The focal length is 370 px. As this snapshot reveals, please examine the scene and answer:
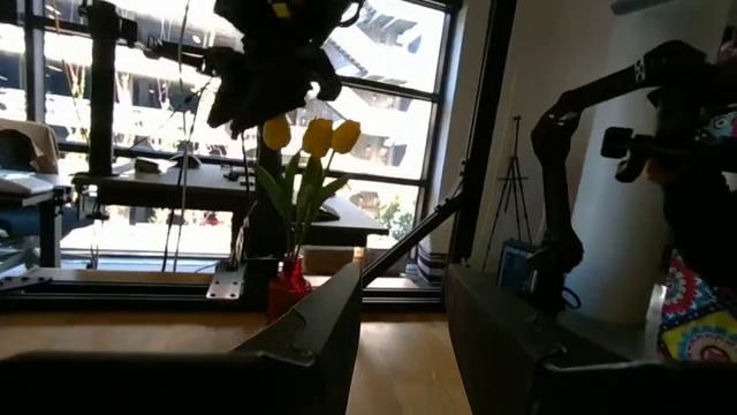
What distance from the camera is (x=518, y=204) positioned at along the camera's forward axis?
11.562ft

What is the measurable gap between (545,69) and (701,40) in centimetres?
100.5

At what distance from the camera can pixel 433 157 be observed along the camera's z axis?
360.7 centimetres

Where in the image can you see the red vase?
[283, 301]

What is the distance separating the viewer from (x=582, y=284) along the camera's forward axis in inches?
116.83

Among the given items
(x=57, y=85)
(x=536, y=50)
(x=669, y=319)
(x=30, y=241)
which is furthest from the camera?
(x=536, y=50)

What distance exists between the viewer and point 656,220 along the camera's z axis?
2.515m

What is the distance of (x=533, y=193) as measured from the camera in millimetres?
3425

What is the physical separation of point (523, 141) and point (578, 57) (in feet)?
2.614

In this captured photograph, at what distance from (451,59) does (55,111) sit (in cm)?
315.1

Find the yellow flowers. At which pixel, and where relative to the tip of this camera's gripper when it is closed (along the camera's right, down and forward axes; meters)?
[311,136], offset (-0.086, -0.113, 0.359)

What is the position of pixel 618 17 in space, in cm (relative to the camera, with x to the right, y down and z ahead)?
(187.3, -146.6, 279.5)

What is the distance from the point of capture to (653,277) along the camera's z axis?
102.79 inches

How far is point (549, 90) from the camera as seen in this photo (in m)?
3.170

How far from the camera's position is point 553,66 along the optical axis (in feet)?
10.227

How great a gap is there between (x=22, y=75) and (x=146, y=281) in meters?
2.970

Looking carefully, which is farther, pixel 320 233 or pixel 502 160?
pixel 502 160

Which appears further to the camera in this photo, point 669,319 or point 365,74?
point 365,74

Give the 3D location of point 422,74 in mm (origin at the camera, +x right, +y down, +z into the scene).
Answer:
(464, -1267, 3444)
